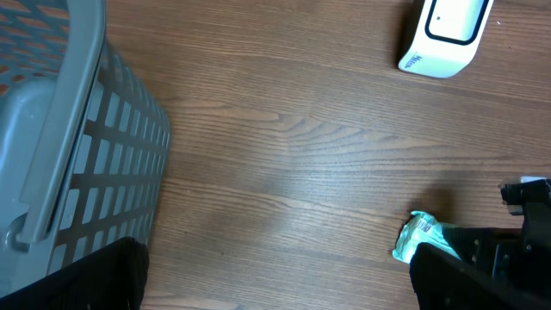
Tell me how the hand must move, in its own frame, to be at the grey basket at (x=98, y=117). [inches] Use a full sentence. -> The move is 4.8 inches to the left, 0.5 inches up and 4.3 inches forward.
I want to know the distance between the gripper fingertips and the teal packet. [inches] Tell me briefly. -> Around 14.6 inches to the teal packet.
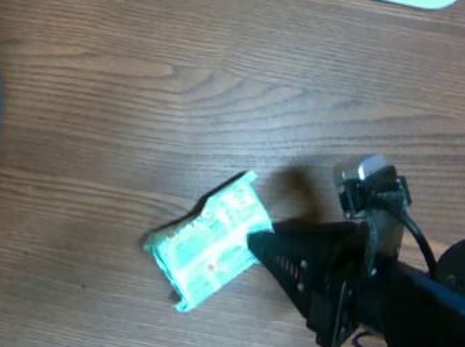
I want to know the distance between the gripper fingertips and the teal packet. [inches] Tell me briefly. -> Around 11.6 inches to the teal packet.
